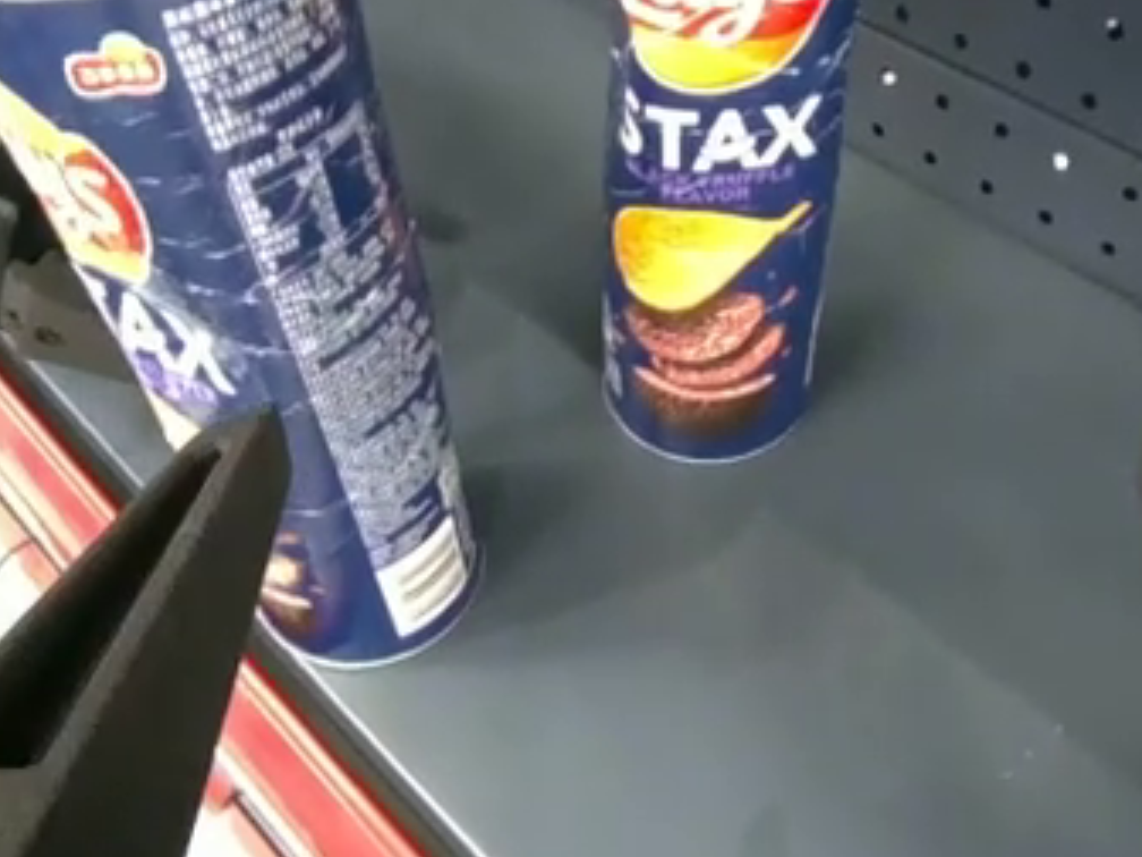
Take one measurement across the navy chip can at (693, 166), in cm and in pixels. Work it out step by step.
True span ≈ 5.3 cm
Edges: (606, 166), (837, 166)
Span in pixels = 837 − 606 = 231 px
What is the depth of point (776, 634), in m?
0.302
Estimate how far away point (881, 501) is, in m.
0.328
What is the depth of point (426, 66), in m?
0.472
